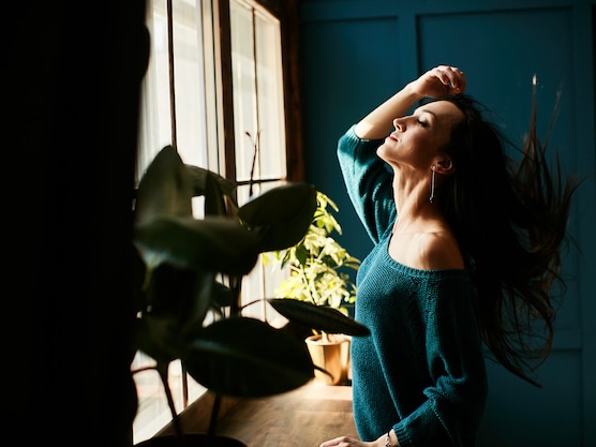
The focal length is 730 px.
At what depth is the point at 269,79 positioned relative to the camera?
10.9 feet

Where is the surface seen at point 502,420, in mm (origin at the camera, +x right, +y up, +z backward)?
(1060, -1024, -3789)

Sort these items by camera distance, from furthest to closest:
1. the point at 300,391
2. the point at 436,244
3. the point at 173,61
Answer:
the point at 300,391 > the point at 173,61 > the point at 436,244

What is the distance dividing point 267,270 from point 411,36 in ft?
4.76

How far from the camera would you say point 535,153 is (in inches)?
65.5

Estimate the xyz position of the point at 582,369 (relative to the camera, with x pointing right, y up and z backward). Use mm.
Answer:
(1454, -745, -3734)

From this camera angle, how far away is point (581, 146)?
3649 mm

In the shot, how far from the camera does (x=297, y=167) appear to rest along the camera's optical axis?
366 cm

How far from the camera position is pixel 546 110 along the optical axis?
3.71 meters

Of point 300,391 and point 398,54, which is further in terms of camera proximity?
point 398,54

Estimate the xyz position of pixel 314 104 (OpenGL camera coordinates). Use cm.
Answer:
(9, 62, -379)

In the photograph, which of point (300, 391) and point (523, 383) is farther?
point (523, 383)

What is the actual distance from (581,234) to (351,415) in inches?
76.1

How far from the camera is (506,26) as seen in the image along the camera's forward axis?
3.65 meters

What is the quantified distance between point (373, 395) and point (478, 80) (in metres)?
2.36

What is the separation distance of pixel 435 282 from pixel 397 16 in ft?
8.00

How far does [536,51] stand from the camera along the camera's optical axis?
3.65 m

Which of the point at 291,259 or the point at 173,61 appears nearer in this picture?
the point at 173,61

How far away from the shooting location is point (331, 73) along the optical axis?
3775 mm

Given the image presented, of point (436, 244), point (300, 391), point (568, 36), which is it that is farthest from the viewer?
point (568, 36)

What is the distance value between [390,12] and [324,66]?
430 millimetres

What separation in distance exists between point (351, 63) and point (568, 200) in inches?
84.9

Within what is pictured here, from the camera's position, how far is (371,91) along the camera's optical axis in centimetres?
374
